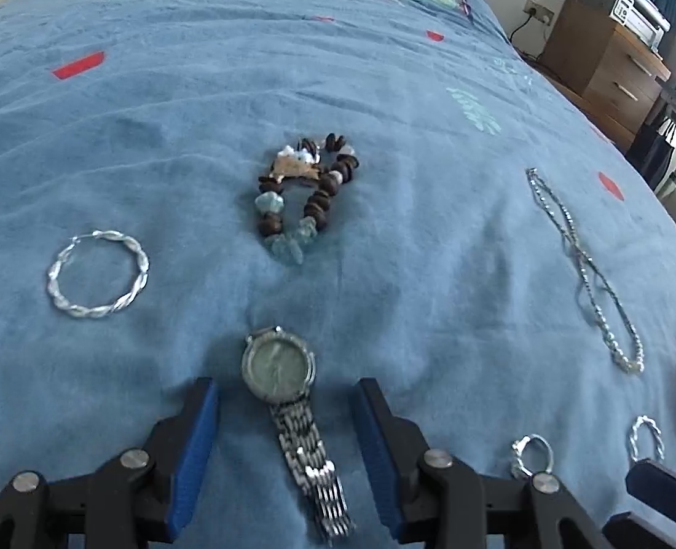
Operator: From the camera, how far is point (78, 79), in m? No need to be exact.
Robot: 0.19 m
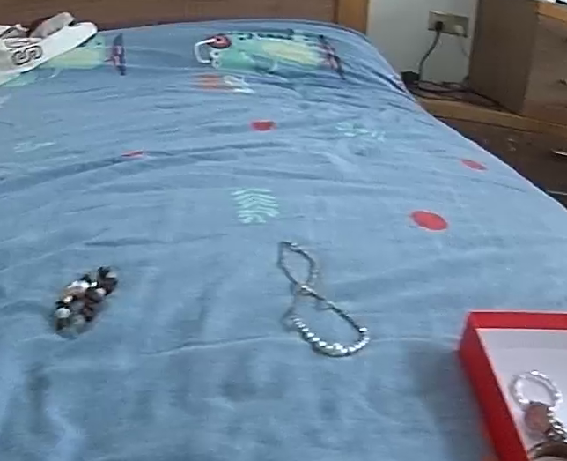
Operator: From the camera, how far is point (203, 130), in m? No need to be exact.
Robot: 0.87 m
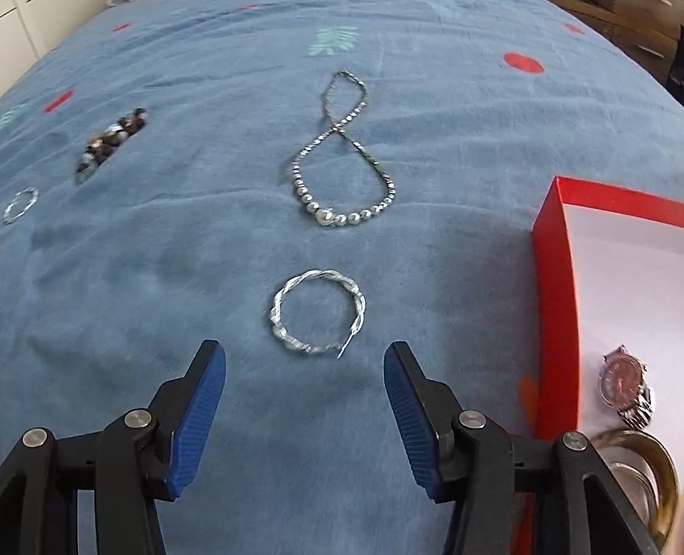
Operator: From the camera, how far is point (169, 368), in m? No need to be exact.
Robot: 0.14 m
